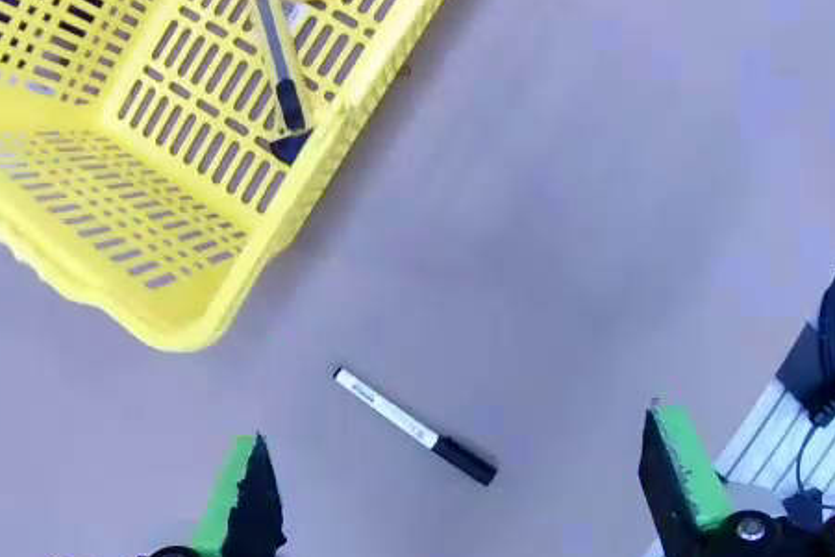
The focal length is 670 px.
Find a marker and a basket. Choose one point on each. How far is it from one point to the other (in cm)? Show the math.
Marker: at (441, 445), depth ≈ 46.0 cm
Basket: at (84, 97), depth ≈ 45.4 cm
Difference across the image ≈ 36.7 cm
Depth difference = 46.0 - 45.4 = 0.6 cm
Total distance = √(difference across the image² + depth difference²) = √(36.7² + 0.6²) = 36.7 cm
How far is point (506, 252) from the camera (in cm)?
46.1
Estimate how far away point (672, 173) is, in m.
0.448
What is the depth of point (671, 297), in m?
0.451
